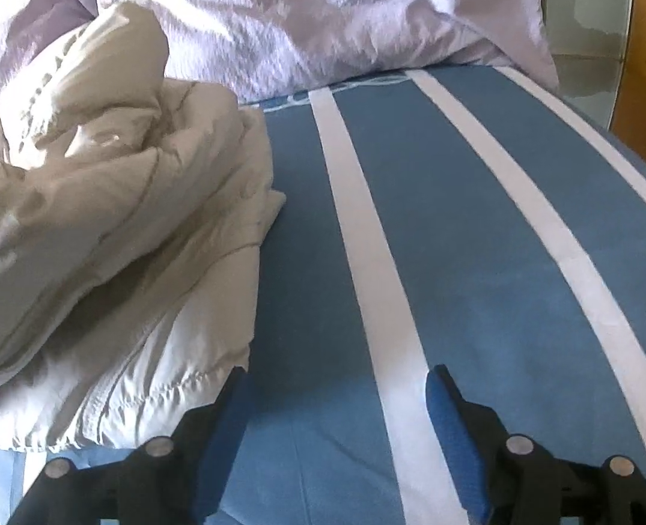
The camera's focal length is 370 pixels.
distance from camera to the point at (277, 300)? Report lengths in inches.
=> 8.9
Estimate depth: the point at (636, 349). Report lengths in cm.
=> 14.8
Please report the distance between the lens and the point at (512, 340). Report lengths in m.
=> 0.175
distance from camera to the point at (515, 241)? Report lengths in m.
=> 0.218
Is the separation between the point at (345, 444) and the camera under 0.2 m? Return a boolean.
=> true
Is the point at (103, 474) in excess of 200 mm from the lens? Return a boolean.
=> false
